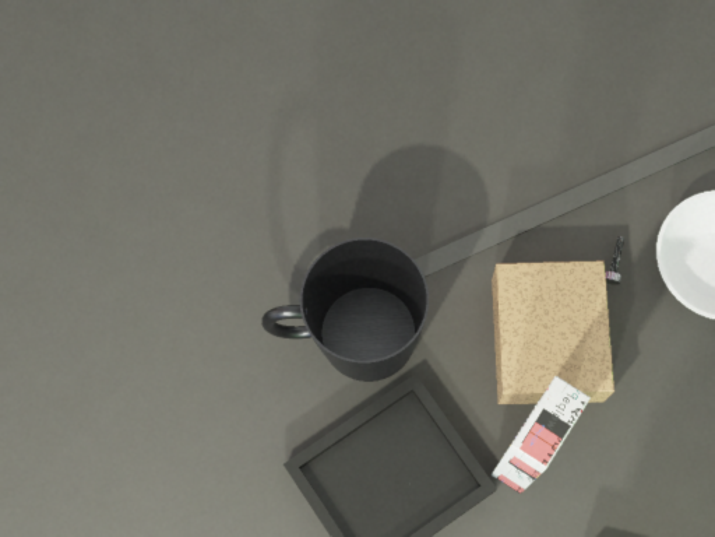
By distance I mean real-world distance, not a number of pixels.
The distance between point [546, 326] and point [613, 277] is 8.3cm.
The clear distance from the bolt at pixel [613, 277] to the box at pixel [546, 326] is 0.5cm.
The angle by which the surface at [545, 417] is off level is 0°.
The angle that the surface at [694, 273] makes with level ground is 0°.
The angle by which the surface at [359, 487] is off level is 0°.
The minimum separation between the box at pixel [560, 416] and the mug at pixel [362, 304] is 9.5cm.
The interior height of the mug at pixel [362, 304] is 10.6cm.
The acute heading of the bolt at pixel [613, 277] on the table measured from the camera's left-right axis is 74°.
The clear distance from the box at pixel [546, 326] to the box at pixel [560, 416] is 1.0cm.
